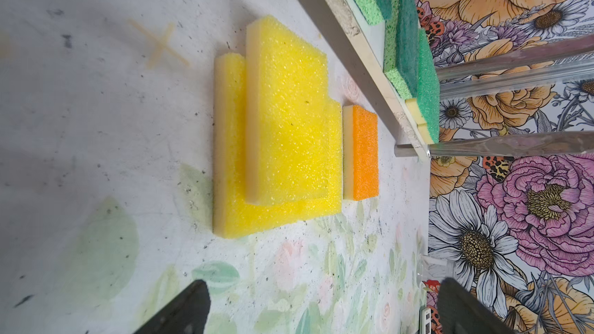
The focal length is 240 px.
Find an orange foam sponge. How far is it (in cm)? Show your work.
Position in the image: (360, 121)
Opposite edges: (360, 106), (361, 199)
Size in the image = √((361 − 360)² + (199 − 106)²) = 93 px
Physical size ≈ 11.6 cm
Distance = focal length × physical size / size in the image = 240 × 11.6 / 93 = 29.9 cm
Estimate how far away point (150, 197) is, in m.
0.132
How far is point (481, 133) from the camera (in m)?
0.804
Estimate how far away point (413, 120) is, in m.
0.360
